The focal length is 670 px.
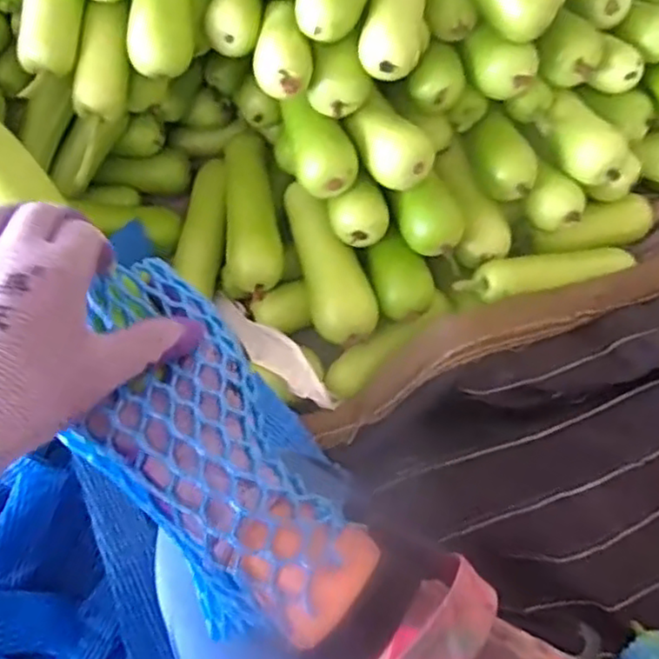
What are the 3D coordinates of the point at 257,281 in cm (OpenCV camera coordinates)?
(-9.3, -6.1, 82.6)

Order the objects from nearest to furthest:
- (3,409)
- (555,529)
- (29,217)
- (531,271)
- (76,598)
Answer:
(3,409)
(29,217)
(76,598)
(555,529)
(531,271)

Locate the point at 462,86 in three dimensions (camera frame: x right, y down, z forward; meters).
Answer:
(0.157, -0.296, 0.818)

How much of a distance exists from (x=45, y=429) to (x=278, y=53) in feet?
1.81

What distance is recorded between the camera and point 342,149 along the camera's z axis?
29.86 inches

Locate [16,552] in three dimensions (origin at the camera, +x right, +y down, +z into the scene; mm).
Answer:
(-305, 215, 624)

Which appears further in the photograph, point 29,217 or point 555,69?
point 555,69

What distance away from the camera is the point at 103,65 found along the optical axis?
727 millimetres

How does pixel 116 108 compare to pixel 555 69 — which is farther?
pixel 555 69

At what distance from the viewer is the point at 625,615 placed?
2.512 feet

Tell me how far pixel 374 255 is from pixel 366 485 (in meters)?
0.27

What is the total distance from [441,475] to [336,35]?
504mm

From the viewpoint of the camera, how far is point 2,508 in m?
0.60

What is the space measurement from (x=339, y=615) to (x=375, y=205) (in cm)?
57.8

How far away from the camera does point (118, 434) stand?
1.000ft

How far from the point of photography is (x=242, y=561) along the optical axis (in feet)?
0.97

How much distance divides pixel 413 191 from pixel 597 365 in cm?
29.4

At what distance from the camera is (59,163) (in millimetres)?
830

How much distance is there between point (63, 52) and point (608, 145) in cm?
64.5

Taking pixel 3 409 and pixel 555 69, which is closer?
pixel 3 409

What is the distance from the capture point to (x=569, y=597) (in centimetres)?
76.2

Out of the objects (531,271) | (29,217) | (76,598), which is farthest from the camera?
(531,271)

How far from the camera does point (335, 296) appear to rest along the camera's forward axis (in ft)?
2.66
